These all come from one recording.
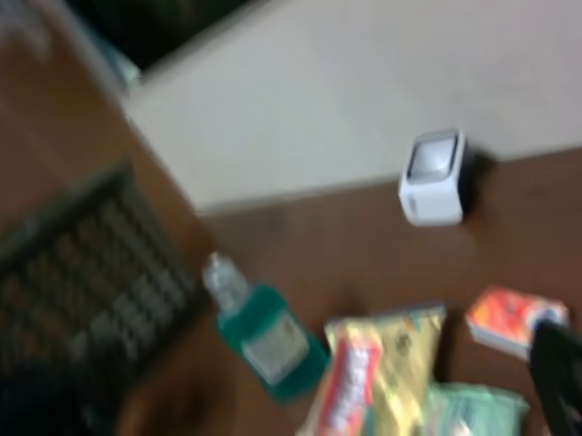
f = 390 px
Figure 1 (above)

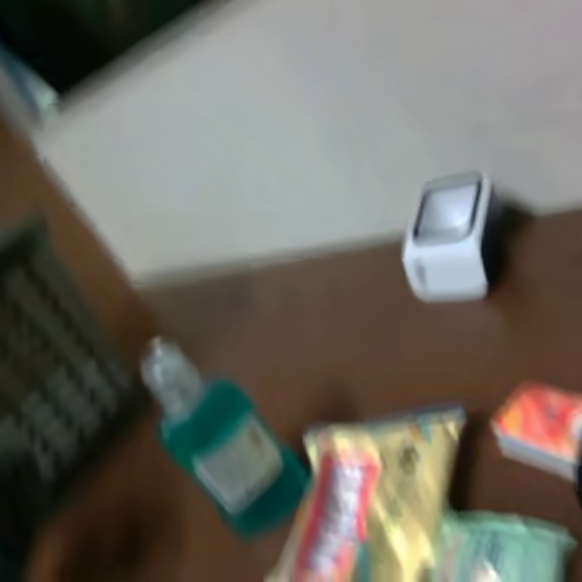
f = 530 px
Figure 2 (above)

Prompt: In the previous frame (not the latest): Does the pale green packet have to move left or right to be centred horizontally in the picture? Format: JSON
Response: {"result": "left"}

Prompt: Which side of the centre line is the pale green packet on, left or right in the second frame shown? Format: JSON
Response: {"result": "right"}

